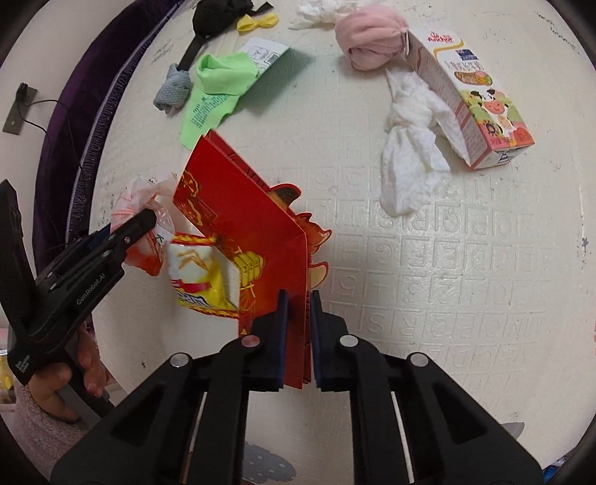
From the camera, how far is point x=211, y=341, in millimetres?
~200 mm.
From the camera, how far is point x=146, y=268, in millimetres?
~174 mm.
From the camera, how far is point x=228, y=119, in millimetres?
~206 mm.
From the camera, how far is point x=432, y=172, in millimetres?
~123 mm.
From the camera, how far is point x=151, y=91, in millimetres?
~286 mm.
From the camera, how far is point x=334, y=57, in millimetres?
~170 mm.
